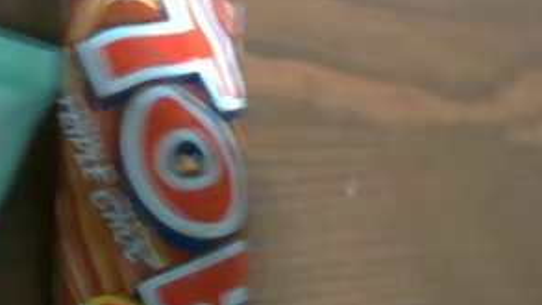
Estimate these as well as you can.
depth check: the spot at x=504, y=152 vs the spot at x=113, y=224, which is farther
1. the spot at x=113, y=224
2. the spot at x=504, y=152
2
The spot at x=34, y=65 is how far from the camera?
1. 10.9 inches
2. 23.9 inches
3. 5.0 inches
3
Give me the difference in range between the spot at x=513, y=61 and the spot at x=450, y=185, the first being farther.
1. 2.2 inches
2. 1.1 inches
1
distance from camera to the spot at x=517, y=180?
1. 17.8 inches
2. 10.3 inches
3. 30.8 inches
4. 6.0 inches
2
